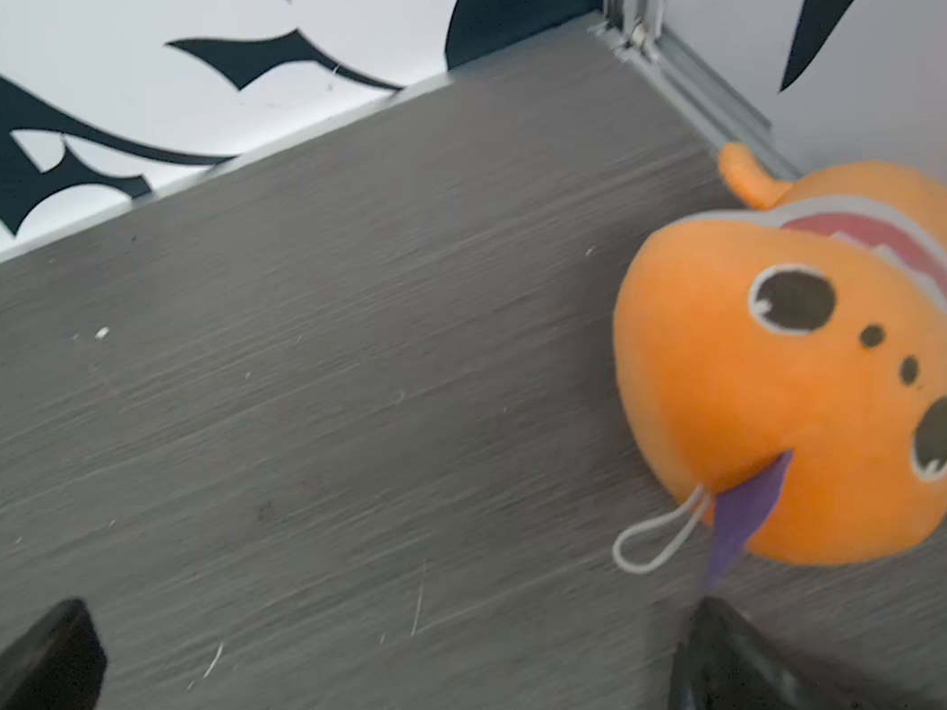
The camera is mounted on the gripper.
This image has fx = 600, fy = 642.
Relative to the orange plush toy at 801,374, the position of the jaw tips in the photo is lower.
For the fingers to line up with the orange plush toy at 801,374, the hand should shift 11.6 centimeters to the right.
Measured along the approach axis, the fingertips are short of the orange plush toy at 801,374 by 8.6 centimeters.
